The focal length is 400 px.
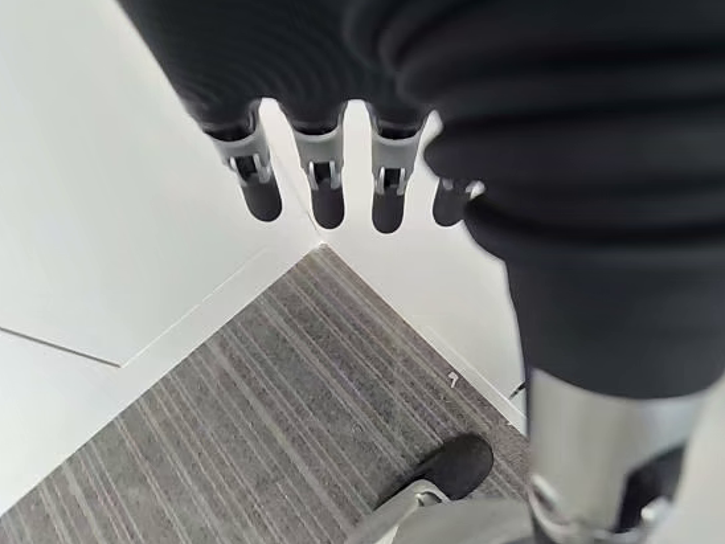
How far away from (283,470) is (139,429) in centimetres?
28.6

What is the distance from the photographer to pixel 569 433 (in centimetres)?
7.7

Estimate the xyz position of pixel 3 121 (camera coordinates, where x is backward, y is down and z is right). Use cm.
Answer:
(-38.9, -14.1, -33.4)

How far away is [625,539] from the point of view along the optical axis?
0.286 ft

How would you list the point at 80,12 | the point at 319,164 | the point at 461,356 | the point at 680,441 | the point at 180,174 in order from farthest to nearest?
1. the point at 461,356
2. the point at 180,174
3. the point at 80,12
4. the point at 319,164
5. the point at 680,441

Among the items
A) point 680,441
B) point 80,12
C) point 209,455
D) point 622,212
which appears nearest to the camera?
point 622,212

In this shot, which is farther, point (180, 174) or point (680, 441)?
point (180, 174)

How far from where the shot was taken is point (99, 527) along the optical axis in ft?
2.276

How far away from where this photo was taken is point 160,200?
1.760ft

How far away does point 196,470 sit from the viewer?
2.275ft

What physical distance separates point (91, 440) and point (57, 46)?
67.1 cm

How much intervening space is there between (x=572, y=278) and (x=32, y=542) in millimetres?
999

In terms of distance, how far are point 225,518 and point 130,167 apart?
0.546 m

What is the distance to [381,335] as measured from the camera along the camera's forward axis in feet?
2.306

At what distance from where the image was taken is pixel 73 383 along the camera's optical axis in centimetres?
65.7

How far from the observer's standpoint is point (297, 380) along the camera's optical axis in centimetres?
71.1

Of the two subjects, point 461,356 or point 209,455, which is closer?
point 461,356

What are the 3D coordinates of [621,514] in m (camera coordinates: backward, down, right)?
(-0.083, 0.052, 0.056)

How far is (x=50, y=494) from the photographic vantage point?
0.735m

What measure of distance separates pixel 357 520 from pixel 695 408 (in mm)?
653

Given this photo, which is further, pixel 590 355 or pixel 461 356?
pixel 461 356

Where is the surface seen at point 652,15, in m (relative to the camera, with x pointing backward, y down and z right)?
(-0.041, -0.027, 0.031)

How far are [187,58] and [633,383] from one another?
0.326 ft
